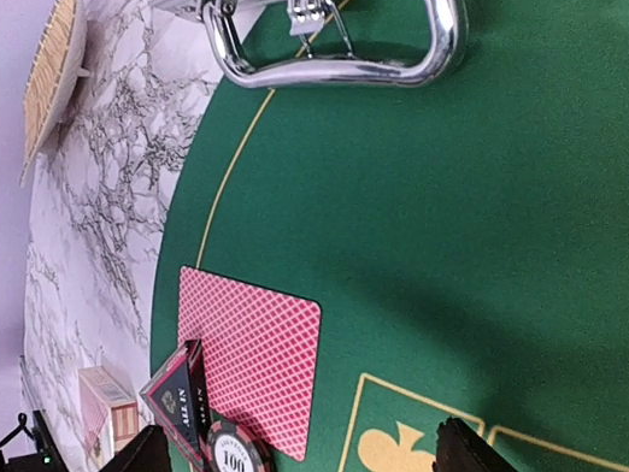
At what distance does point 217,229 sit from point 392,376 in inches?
3.87

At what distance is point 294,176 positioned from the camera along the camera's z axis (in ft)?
0.488

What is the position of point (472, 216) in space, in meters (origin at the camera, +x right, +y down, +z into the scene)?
(0.043, -0.005, 0.106)

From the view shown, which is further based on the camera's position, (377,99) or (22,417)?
(22,417)

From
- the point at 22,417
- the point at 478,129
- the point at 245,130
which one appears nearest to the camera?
the point at 478,129

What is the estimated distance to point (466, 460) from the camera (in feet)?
0.250

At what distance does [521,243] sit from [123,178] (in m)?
0.238

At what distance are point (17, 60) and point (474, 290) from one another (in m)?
0.577

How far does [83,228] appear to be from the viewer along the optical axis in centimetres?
30.2

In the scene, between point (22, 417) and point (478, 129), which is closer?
point (478, 129)

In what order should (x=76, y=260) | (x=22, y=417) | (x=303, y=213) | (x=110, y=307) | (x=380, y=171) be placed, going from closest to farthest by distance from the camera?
(x=380, y=171)
(x=303, y=213)
(x=110, y=307)
(x=76, y=260)
(x=22, y=417)

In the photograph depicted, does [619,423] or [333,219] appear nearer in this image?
[619,423]

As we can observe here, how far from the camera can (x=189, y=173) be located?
7.61 inches

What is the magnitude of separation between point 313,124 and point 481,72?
6.1 cm

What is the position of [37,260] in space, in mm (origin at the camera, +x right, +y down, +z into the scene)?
(-332, 29, 423)

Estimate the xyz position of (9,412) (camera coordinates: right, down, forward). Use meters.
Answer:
(-0.543, 0.316, 0.553)

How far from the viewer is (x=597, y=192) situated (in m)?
0.085

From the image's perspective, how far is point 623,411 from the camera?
0.250 feet

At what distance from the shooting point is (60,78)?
0.271m

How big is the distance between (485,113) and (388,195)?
38 millimetres

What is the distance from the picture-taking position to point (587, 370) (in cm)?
8.4

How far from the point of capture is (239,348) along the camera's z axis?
166 mm

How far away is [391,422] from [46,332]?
0.437m
